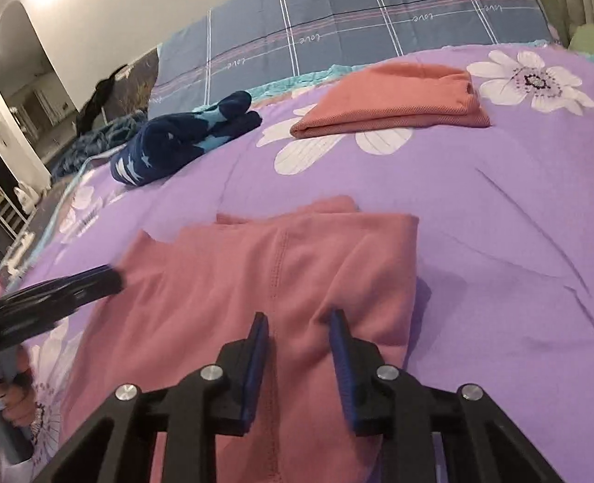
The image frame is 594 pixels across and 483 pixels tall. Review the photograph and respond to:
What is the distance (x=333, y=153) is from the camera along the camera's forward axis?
229 mm

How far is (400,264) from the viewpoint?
0.117 meters

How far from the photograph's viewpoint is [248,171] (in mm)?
268

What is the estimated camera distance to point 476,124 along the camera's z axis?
19.1 centimetres

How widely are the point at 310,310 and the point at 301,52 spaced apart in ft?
2.791

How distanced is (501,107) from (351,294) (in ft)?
1.149

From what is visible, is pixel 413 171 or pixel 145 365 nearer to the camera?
pixel 145 365

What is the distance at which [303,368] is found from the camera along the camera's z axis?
0.358 ft

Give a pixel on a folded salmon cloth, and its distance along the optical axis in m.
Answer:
[394, 101], 0.244 m

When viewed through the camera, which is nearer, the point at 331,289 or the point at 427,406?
the point at 427,406

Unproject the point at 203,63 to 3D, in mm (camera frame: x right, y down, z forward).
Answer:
(-338, -642, 837)

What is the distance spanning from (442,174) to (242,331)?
0.152 metres

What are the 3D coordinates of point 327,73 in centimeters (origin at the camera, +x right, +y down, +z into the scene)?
(8.3, -46.9, 68.9)

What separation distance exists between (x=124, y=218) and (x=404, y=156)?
0.357 m

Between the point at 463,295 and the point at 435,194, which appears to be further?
the point at 435,194

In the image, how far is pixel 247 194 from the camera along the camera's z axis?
24.1 cm

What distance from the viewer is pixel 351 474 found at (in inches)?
2.87

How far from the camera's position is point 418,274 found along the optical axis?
0.124 meters
